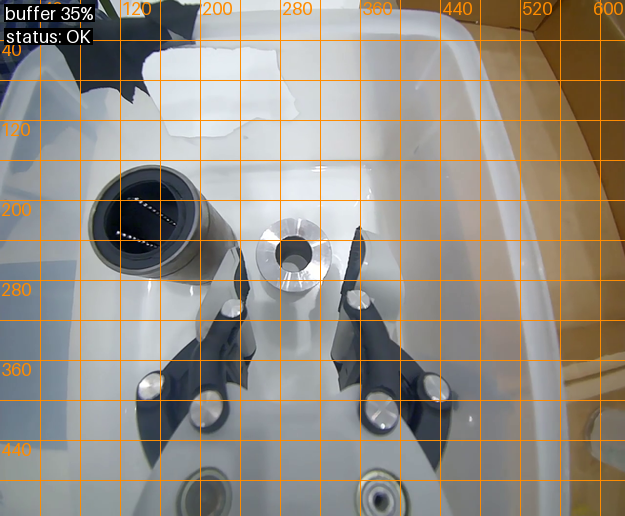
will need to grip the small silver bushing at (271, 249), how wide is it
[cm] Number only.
3.8

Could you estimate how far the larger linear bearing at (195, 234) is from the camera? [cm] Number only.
10.1

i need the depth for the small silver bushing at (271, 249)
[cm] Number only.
11.9

